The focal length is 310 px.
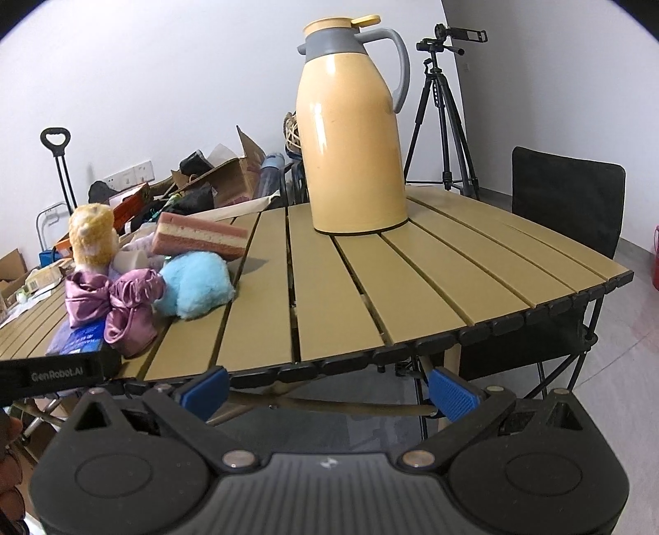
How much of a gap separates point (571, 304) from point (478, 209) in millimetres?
294

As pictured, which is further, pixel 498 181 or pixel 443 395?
pixel 498 181

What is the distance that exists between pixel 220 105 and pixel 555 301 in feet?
4.160

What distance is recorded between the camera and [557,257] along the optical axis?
0.856 ft

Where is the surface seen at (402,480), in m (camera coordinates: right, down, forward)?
(0.013, 0.035, 0.049)

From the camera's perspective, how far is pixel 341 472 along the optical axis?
52 millimetres

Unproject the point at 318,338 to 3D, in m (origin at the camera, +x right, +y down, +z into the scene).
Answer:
(-0.008, 0.029, 0.208)

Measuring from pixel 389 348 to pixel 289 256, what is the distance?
8.71 inches

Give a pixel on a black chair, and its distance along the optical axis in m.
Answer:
[568,197], 0.424 m

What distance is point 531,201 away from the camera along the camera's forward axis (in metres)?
0.551

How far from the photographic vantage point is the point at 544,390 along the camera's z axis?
576mm

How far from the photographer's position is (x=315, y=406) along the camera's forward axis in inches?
12.34

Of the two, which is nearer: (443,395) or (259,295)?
(443,395)

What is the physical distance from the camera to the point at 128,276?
0.780ft

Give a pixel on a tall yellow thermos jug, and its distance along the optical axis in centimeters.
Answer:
(350, 136), 34.3 centimeters

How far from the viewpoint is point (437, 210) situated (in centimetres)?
46.7

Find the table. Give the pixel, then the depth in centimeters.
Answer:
(391,288), 25.6 centimeters

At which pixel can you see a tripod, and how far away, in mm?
(445, 103), 858 mm

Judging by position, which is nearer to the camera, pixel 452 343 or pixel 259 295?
pixel 452 343

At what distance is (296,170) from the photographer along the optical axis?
669mm

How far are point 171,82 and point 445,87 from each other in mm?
1067
